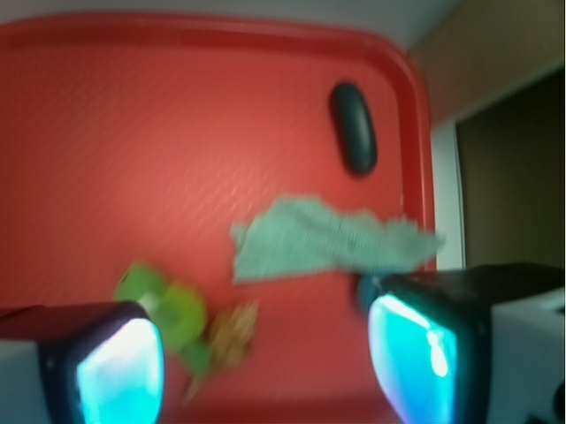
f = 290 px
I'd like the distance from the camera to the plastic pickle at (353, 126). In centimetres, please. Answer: approx. 21.9 cm
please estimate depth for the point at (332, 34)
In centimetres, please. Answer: approx. 23.0 cm
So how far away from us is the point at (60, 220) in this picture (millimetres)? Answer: approx. 201 mm
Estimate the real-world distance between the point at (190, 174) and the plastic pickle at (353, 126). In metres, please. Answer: approx. 0.128 m
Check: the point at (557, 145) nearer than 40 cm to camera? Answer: yes
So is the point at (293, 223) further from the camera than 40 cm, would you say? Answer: no
